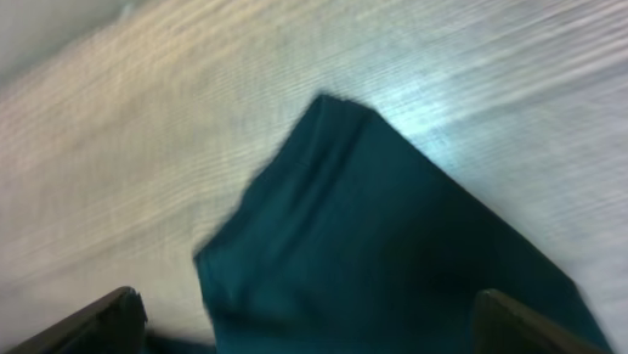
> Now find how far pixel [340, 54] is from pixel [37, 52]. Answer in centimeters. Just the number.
24.8
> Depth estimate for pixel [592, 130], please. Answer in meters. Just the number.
0.210
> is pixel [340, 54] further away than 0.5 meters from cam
No.
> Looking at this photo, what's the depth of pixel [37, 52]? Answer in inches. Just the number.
12.1
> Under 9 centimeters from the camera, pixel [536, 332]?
Yes.
